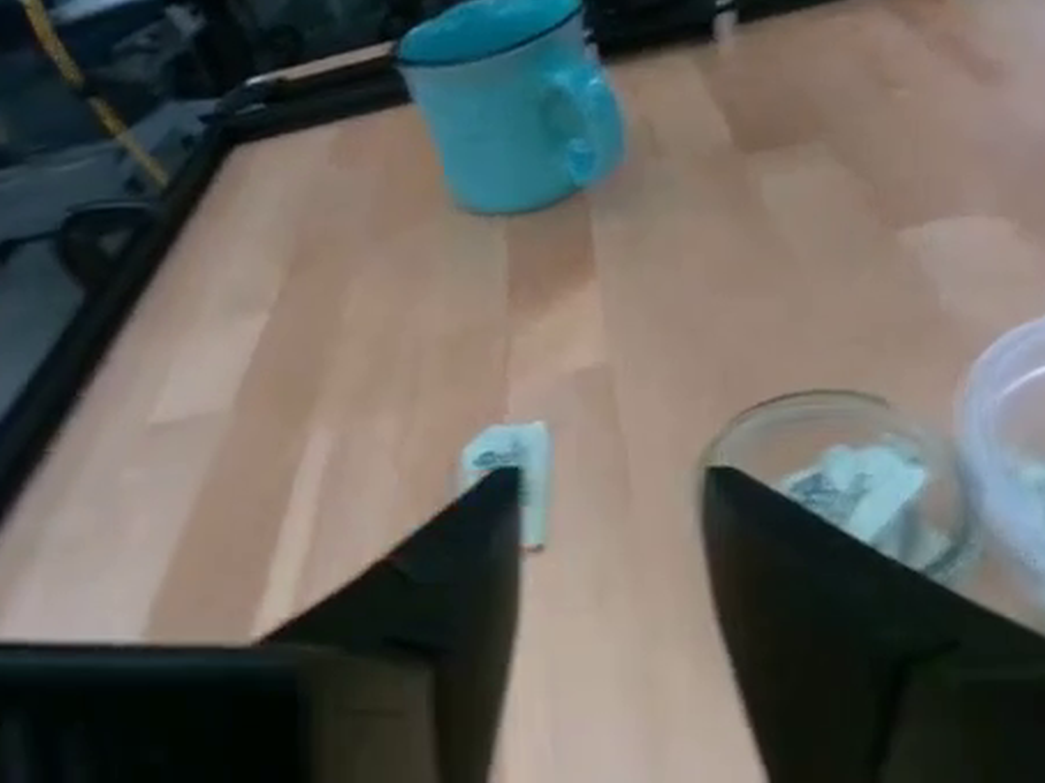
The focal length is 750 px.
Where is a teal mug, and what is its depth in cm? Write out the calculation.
Position in the image: (505, 77)
Opposite edges: (432, 129), (601, 70)
Apparent size = sqrt((601 - 432)^2 + (129 - 70)^2) = 179 px
Physical size: about 9.6 cm
Distance = focal length * physical size / apparent size = 750 * 9.6 / 179 = 40.2 cm
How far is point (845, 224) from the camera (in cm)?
36.1
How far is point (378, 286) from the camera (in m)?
0.42
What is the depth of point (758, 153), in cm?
42.9
